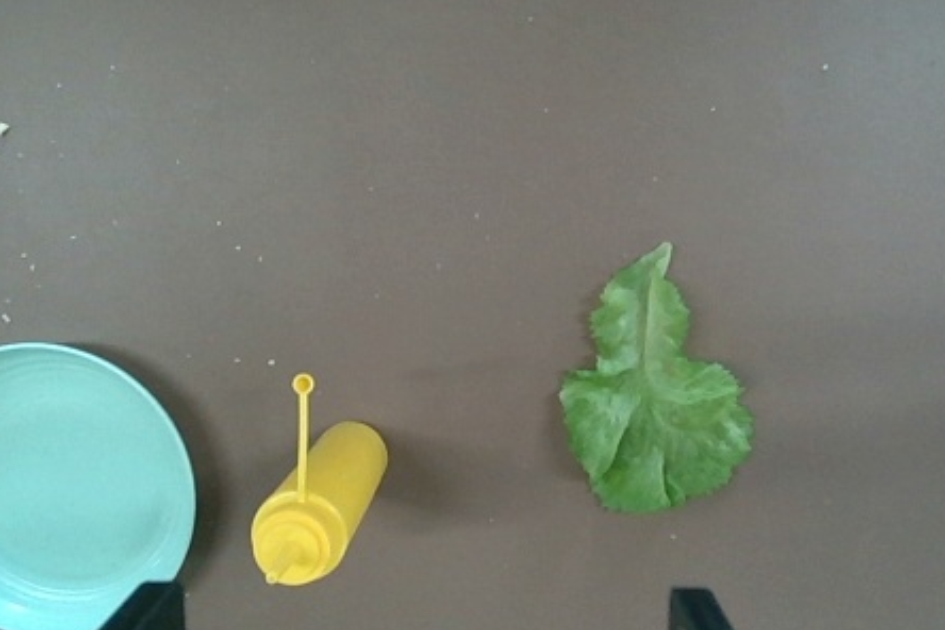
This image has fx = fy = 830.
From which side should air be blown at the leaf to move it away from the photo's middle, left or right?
left
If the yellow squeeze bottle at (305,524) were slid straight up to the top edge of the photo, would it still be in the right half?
no
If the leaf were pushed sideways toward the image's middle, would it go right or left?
left
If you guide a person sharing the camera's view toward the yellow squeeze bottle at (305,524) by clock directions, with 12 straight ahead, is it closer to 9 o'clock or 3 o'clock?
9 o'clock
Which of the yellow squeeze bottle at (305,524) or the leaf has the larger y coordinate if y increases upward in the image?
the leaf
